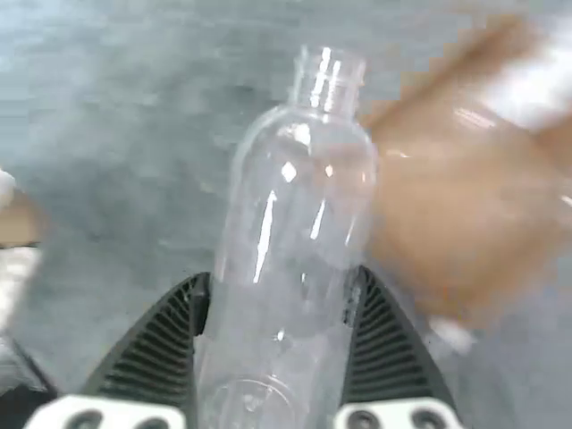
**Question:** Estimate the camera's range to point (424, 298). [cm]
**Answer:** Close to 27.8 centimeters.

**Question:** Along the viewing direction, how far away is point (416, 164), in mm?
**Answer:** About 279 millimeters from the camera.

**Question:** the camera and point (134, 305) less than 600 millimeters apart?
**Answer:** yes

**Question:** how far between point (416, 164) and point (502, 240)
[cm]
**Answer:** Roughly 8.0 centimeters.

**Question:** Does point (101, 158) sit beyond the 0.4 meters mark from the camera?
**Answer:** no

